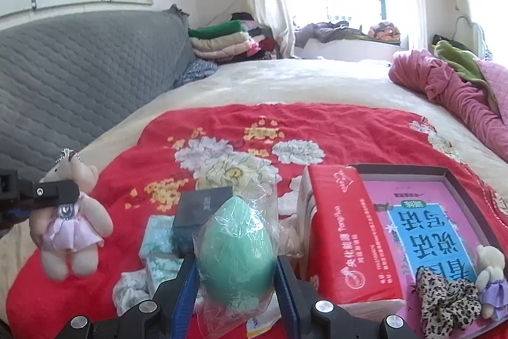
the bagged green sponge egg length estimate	5.7 centimeters
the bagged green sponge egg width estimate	3.7 centimeters
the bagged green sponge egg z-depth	10.7 centimeters
